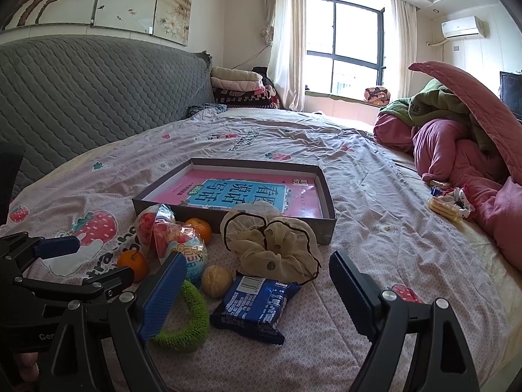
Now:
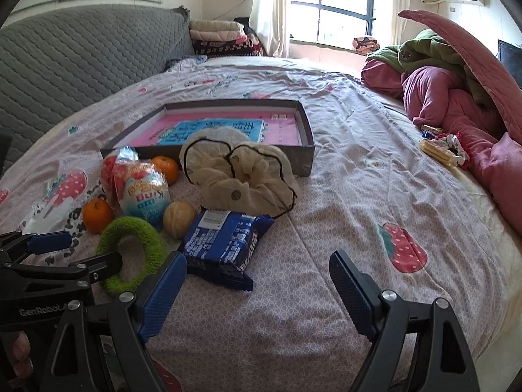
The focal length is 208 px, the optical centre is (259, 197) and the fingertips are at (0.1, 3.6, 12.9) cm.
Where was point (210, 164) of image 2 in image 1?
[247, 235]
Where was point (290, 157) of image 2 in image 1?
[315, 229]
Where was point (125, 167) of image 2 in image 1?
[166, 227]
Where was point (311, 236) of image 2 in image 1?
[331, 300]
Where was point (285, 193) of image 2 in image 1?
[311, 264]
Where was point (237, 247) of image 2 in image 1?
[273, 310]
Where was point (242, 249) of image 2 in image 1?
[277, 312]
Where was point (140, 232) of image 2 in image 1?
[186, 292]
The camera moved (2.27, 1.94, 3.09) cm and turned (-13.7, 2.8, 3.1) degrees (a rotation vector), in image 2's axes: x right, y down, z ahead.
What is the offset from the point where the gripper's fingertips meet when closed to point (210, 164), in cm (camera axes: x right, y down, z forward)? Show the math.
Same point in image 1: (247, 235)
Lens distortion: small
Corrected for the turn = (247, 235) rotated by (13.7, -2.8, -3.1) degrees = (238, 186)
Shift in x = 238 - 210 = 28 px
Pixels from centre = 238 - 259 = -21 px
Depth = (focal length * move right - pixels from centre * move ahead) / shift = (208 * 2.27 - (-21) * 3.09) / 28 = (472.16 - (-64.89)) / 28 = 537.05 / 28 = 19.2 cm
Right of the camera = (x - centre x) * depth / focal length = (210 - 259) * 19.2 / 208 = -4.5 cm
Down from the camera = (y - centre y) * depth / focal length = (164 - 197) * 19.2 / 208 = -3.0 cm
From the fingertips = (right, down, depth) - fingertips = (-4.5, -3.0, 19.2) - (0.1, 3.6, 12.9) = (-4.6, -6.6, 6.3) cm
Between the fingers? no
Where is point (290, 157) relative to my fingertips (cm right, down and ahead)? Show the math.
Same point in image 1: (315, 229)
Lens distortion: too large to triangulate
Depth by eye ~ 22.6 cm
Right of the camera = (x - centre x) * depth / focal length = (290 - 259) * 22.6 / 208 = 3.4 cm
Down from the camera = (y - centre y) * depth / focal length = (157 - 197) * 22.6 / 208 = -4.3 cm
From the fingertips = (right, down, depth) - fingertips = (3.4, -4.3, 22.6) - (0.1, 3.6, 12.9) = (3.3, -7.9, 9.7) cm
Between the fingers? no
